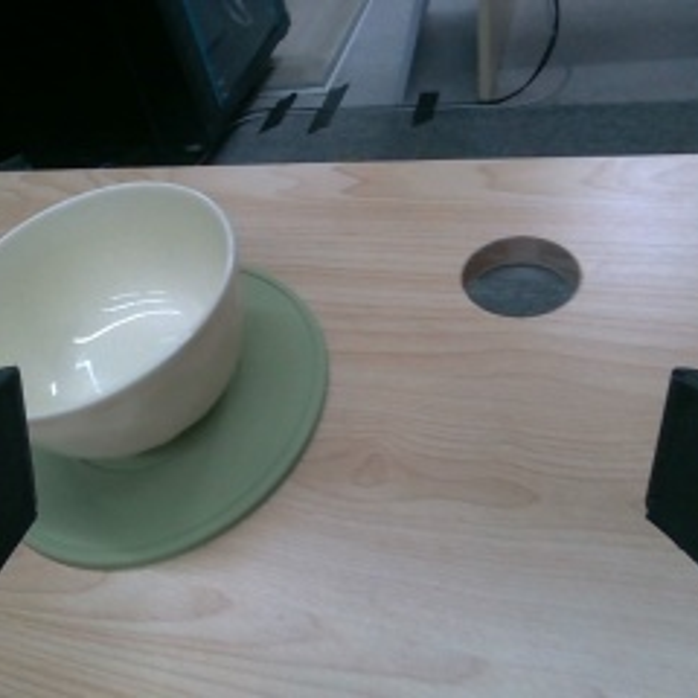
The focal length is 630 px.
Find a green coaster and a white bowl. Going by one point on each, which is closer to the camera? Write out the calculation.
Green coaster: pixel (135, 510), depth ≈ 24.5 cm
White bowl: pixel (97, 303), depth ≈ 30.5 cm
Compare the depths: 24.5 < 30.5
Closer to the camera: green coaster
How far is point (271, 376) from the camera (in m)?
0.270
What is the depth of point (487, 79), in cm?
143.3
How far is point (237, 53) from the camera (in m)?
1.644
